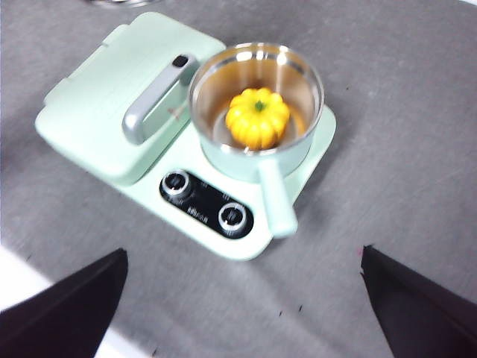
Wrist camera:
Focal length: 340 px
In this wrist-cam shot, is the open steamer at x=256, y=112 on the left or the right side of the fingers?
The answer is right.
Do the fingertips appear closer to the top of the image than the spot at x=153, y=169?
No.
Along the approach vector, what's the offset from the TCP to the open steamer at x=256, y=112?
Approximately 0.307 m.
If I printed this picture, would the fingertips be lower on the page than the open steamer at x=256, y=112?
Yes.
